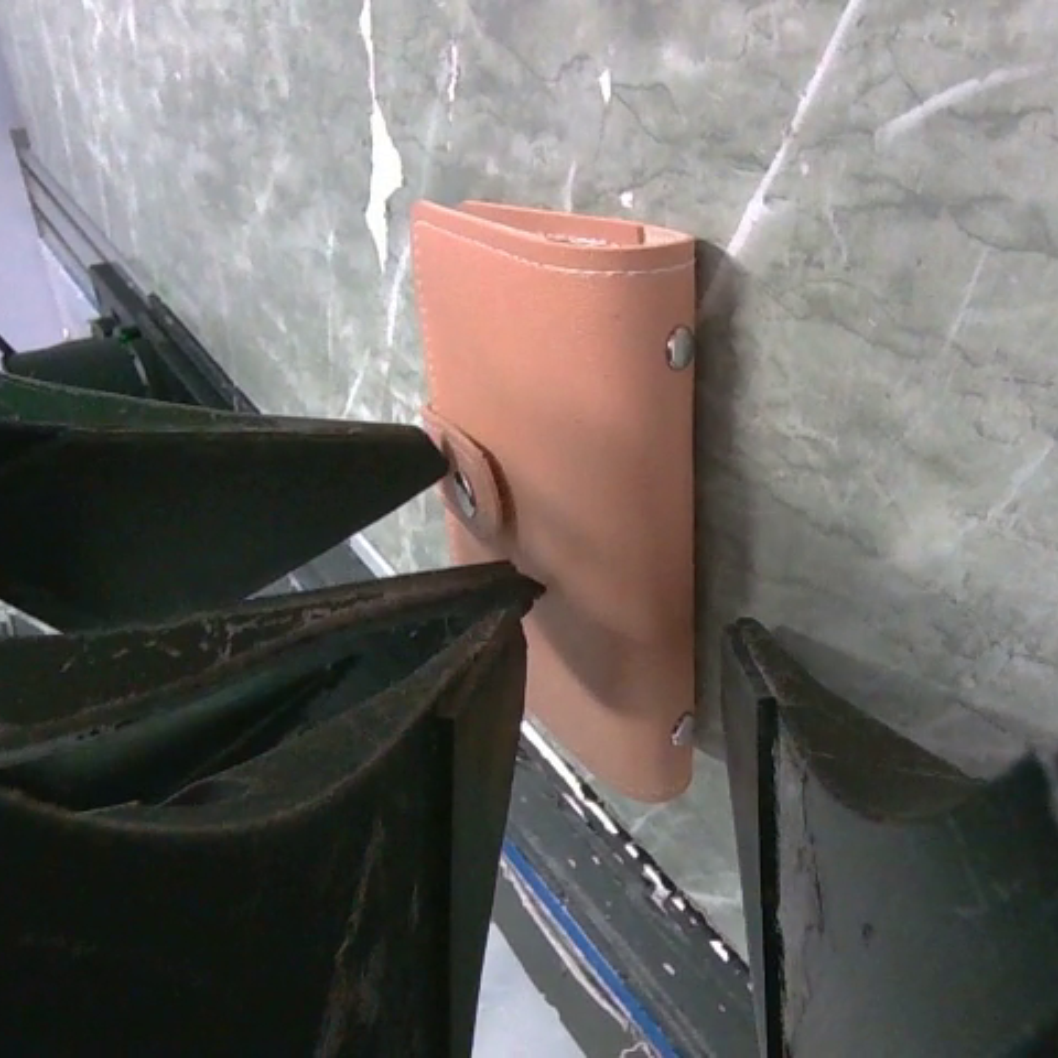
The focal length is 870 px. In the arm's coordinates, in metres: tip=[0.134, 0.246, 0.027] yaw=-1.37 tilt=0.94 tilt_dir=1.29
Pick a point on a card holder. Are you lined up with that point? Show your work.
Card holder: at (554, 314)
Spot straight below the gripper: (642, 618)
Gap right in the image ≈ -0.014 m
Gap up in the image ≈ 0.050 m
Image right, in the arm's axes = (cos(yaw), sin(yaw)) = (cos(-1.37), sin(-1.37)) = (0.199, -0.980)
Image up, in the arm's axes = (-sin(yaw), cos(yaw)) = (0.980, 0.199)
Move = gap right × image right + gap up × image up = -0.014 × (0.199, -0.980) + 0.050 × (0.980, 0.199) = (0.046, 0.024) m
New position = tip + move = (0.134, 0.246) + (0.046, 0.024) = (0.180, 0.270) m
Length of the move = √(0.046² + 0.024²) = 0.052 m
Lined up (within 0.02 m)? 0.052 ≥ 0.02, so no
